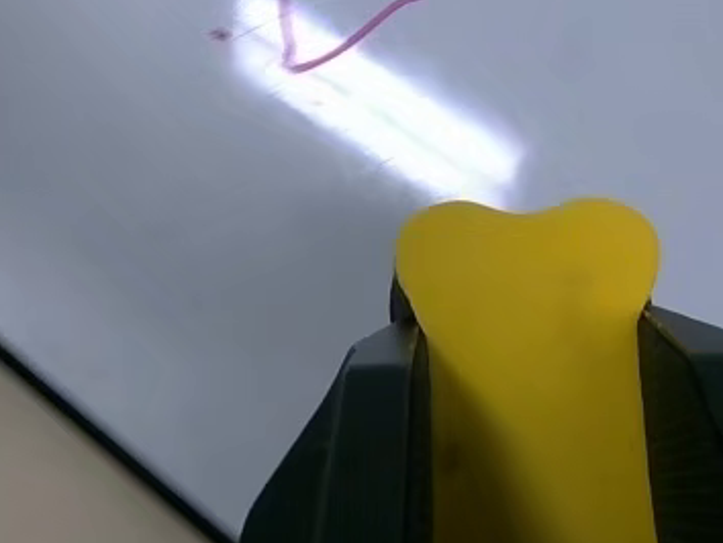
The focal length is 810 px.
How far off is the eraser seen at <536, 458> from whoever took this picture? Tell me briefly. The camera is 8.9 cm from the eraser seen at <536, 458>.
What is the distance between the camera and the surface at <677, 482>? Tell me briefly. Roughly 7.9 cm.
Please tell me the depth of the surface at <658, 317> as seen from the camera. Tell me briefly. The camera is 9.2 cm from the surface at <658, 317>.
how far the surface at <227, 5> from the eraser seen at <536, 458>
Tell me briefly. Straight line: 15.4 cm.
Could you estimate how far the surface at <227, 5> is from the camera? Tell me briefly. About 20.4 cm from the camera.
For the surface at <513, 286> and the surface at <99, 382>, whose distance to the camera is larger? Tell me briefly. I'd go with the surface at <99, 382>.
Camera-to-surface at <493, 305> range? Tell me briefly. Roughly 9.7 cm from the viewpoint.
